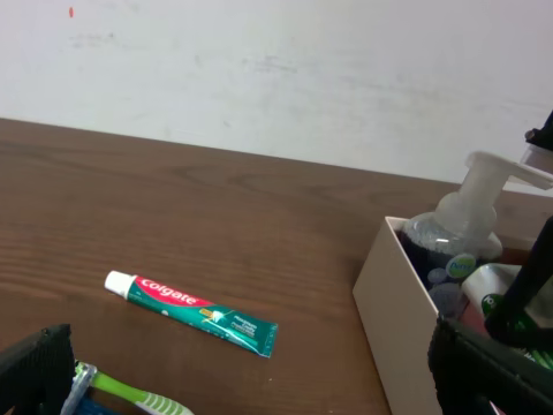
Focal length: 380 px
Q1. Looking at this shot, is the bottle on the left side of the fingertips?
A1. No.

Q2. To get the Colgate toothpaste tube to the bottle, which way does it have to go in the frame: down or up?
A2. Up.

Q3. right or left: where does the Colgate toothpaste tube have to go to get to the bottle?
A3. Right.

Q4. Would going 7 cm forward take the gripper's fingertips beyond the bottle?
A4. No.

